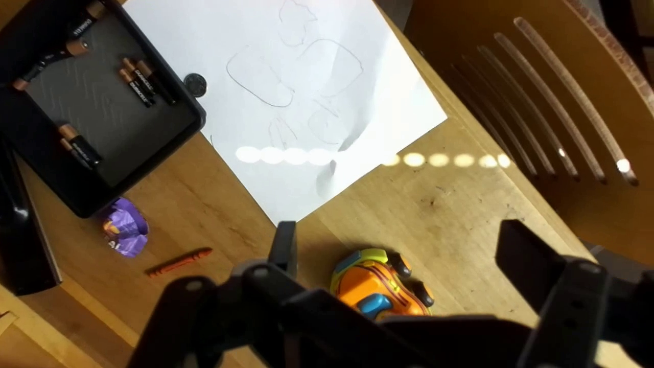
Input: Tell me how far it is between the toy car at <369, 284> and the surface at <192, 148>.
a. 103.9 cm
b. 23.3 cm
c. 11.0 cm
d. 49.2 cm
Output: b. 23.3 cm
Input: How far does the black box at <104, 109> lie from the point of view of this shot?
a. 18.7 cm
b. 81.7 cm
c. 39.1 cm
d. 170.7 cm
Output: c. 39.1 cm
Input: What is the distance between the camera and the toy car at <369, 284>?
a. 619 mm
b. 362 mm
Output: b. 362 mm
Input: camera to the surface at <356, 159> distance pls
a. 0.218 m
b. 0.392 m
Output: b. 0.392 m
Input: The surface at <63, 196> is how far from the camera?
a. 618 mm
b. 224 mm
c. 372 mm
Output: c. 372 mm
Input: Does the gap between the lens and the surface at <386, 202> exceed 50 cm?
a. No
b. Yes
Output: a. No
